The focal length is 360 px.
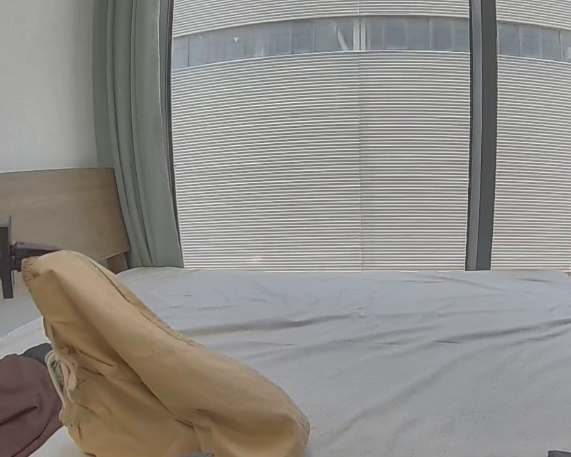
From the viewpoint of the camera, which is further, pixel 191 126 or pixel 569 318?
pixel 191 126

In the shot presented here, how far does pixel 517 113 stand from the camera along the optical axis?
124.9 centimetres

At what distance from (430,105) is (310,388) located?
4.283 ft

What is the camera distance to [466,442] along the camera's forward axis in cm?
41.3

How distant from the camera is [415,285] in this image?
1.189 metres

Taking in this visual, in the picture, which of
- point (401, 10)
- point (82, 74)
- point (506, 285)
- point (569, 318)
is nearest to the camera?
point (569, 318)

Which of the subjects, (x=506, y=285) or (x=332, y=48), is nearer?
(x=506, y=285)

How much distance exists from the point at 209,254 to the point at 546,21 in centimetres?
187.1

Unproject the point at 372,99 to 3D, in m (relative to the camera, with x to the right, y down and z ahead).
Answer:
(0.357, -0.570, 1.502)

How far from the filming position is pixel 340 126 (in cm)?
155.0

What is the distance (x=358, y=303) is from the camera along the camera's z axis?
3.444 ft

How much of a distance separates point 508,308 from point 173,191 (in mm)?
1500

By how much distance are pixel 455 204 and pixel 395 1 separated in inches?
37.75

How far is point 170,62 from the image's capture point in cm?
171.9

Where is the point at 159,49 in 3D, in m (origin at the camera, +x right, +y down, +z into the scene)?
(-0.610, -0.827, 1.617)

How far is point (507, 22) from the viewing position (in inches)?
48.12

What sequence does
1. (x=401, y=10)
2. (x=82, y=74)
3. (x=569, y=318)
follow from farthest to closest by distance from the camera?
(x=82, y=74) → (x=401, y=10) → (x=569, y=318)

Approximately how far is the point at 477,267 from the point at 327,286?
660mm

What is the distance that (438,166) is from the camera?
146.3 cm

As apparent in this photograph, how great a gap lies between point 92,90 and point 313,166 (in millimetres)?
1119

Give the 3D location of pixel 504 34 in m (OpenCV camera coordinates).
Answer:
(0.857, -0.849, 1.230)

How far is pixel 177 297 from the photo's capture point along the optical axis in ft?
4.087

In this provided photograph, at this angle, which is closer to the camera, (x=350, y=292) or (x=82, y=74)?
(x=350, y=292)
